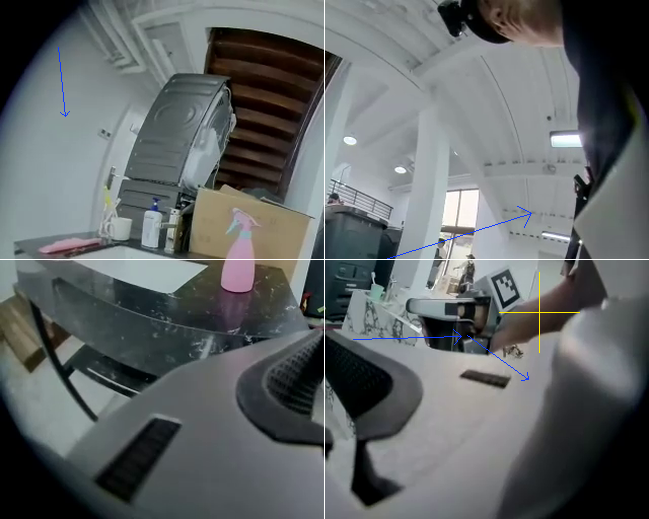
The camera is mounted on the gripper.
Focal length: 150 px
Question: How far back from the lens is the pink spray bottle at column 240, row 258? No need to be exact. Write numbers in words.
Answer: Thirty-five centimetres.

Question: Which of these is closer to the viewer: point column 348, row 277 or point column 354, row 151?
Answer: Point column 348, row 277.

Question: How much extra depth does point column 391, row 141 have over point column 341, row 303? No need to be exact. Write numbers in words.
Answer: Three hundred eighteen centimetres.

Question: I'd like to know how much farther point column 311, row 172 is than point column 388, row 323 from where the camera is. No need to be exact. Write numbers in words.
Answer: Forty-three centimetres.

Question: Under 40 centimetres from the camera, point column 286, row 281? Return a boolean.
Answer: False

